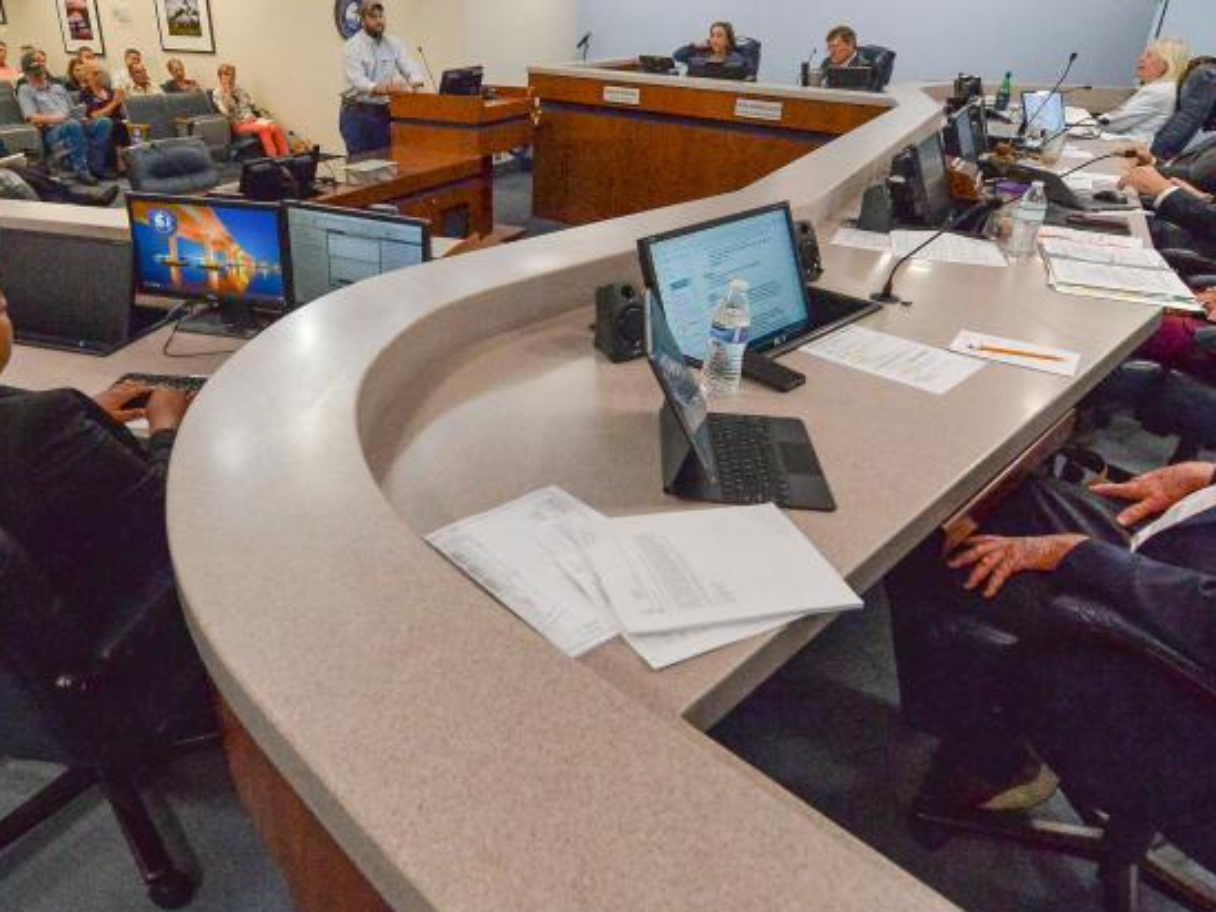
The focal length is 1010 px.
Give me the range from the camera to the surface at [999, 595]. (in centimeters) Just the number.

161

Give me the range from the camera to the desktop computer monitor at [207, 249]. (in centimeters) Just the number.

250

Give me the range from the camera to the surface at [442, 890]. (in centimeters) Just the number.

78

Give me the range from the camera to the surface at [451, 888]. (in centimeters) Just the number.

78

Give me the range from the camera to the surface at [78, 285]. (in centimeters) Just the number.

247

